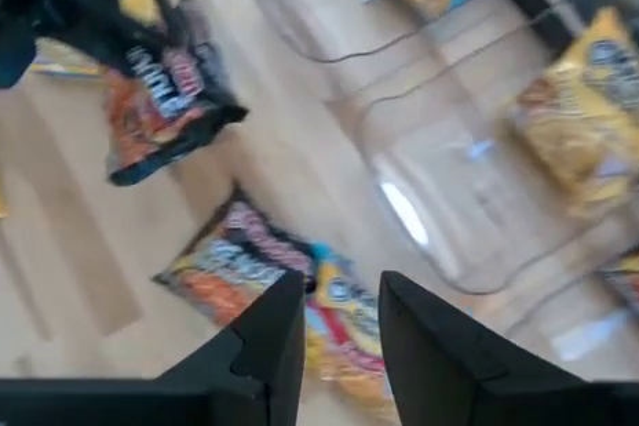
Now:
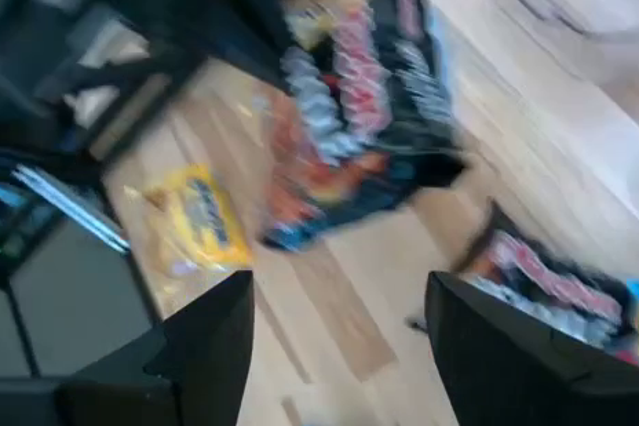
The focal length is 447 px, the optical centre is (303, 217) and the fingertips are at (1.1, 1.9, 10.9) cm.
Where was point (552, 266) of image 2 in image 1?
[272, 232]
